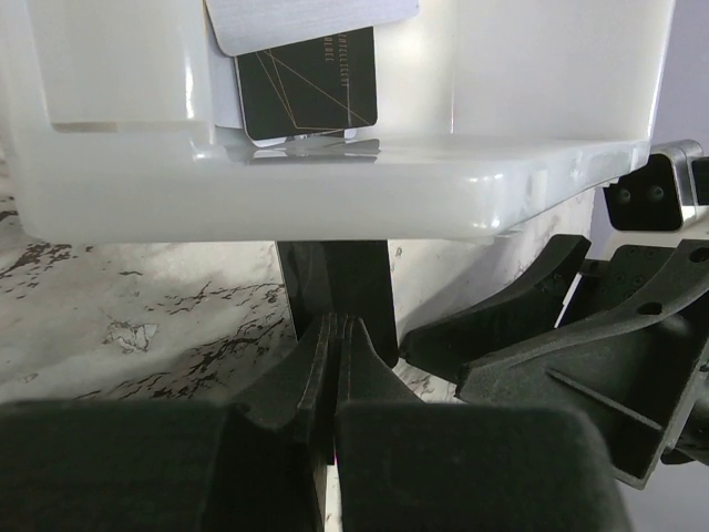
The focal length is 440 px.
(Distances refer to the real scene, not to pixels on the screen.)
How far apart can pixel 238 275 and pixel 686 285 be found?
0.166 m

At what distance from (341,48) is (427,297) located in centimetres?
12.2

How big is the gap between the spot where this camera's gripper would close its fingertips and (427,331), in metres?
0.064

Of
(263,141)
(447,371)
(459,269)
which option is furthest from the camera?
(459,269)

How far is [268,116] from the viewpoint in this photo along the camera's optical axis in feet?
0.377

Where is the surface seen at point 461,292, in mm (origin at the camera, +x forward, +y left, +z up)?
(243, -58, -11)

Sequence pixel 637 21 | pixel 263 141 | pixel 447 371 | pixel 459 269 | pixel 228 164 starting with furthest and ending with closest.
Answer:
1. pixel 459 269
2. pixel 447 371
3. pixel 637 21
4. pixel 263 141
5. pixel 228 164

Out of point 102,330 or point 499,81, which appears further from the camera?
point 499,81

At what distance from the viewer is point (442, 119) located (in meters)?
0.190

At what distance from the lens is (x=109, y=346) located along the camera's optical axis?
99 millimetres

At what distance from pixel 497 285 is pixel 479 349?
0.088m

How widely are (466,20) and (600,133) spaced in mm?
75

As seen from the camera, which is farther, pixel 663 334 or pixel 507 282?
pixel 507 282

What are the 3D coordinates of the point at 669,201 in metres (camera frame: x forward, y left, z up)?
(0.214, -0.155, 0.035)

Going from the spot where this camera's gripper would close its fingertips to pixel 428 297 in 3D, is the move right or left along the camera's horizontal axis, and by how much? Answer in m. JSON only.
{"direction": "right", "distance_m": 0.041}

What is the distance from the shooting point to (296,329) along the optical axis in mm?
145

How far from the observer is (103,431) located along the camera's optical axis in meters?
0.032

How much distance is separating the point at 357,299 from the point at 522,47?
0.120 metres

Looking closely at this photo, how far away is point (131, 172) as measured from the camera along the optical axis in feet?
0.185

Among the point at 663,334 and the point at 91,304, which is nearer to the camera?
the point at 91,304

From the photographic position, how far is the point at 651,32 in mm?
143

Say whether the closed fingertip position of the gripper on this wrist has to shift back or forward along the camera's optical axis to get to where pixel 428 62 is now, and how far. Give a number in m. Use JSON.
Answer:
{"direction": "forward", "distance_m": 0.025}

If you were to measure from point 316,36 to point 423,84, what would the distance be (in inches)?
2.60

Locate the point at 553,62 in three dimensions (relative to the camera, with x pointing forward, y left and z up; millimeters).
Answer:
(165, -75, 80)

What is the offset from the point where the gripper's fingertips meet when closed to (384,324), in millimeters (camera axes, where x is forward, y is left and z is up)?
(37, -18, -4)

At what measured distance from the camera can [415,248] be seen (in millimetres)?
197

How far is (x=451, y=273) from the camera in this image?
229 mm
